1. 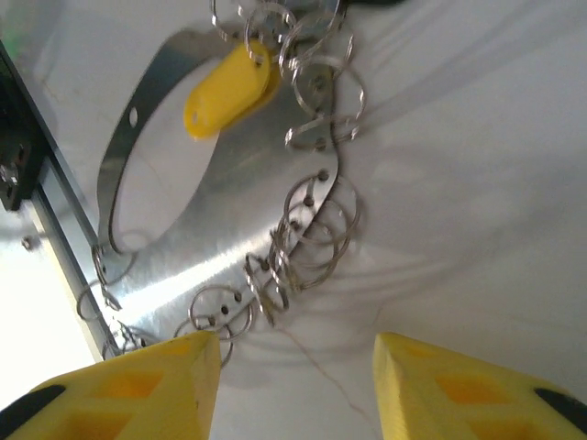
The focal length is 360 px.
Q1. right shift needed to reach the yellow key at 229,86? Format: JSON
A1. {"result": false}

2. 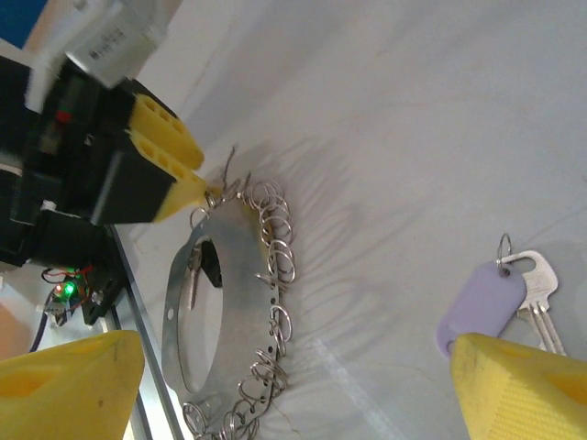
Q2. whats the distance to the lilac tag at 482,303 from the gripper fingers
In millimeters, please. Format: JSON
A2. {"result_mm": 102}

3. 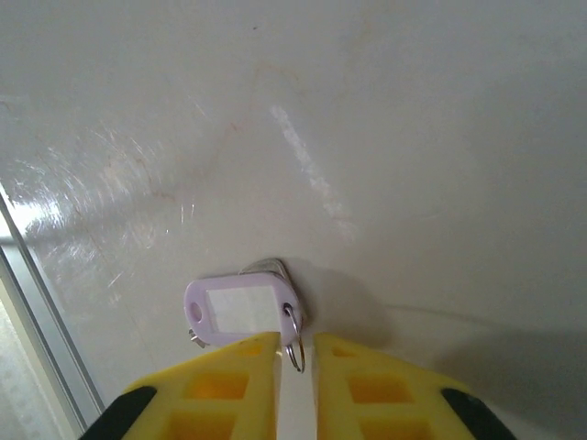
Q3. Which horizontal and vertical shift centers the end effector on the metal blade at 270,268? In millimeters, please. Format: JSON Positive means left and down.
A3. {"left_mm": 8, "down_mm": -13}

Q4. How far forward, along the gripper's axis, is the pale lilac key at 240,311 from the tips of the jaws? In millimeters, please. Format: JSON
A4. {"result_mm": 20}

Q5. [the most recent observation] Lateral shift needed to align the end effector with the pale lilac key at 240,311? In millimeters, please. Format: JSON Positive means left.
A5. {"left_mm": 18}

